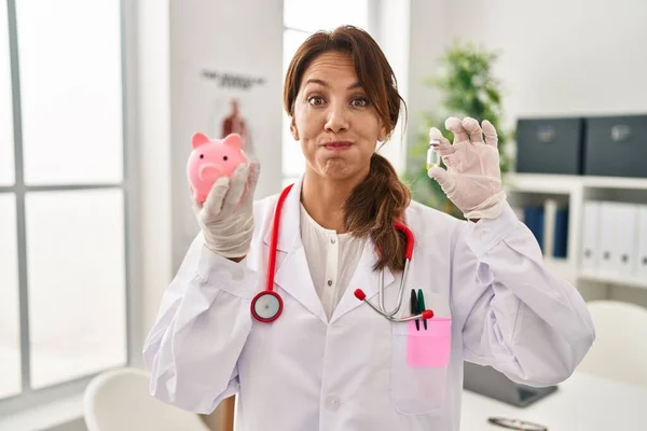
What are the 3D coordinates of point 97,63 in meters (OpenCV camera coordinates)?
(-0.84, -0.57, 2.12)

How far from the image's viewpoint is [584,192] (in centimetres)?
282

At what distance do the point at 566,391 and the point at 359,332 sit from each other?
116cm

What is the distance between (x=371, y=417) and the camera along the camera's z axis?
1109 mm

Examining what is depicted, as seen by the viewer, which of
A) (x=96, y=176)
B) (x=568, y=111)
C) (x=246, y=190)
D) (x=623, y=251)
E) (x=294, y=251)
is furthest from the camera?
(x=568, y=111)

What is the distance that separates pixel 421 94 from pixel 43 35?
7.08ft

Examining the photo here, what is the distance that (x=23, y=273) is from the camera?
191cm

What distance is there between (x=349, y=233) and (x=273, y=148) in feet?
4.58

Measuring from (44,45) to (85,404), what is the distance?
3.96ft

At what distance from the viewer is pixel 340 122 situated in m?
1.14

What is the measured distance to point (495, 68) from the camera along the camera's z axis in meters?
3.41

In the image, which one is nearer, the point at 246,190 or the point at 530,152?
the point at 246,190

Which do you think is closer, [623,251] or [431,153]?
[431,153]

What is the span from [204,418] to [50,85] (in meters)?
1.38

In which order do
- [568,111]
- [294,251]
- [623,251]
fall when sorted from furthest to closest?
[568,111], [623,251], [294,251]

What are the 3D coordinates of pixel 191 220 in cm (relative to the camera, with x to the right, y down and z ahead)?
(-51, 2, 223)

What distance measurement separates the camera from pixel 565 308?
3.35 feet

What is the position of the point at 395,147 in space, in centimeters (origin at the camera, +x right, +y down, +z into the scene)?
(43, -41, 345)

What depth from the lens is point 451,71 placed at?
3.07 m

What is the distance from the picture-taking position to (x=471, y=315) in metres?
1.18

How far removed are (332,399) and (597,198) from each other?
2353 millimetres

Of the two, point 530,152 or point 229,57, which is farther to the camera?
point 530,152

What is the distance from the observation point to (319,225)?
1271mm
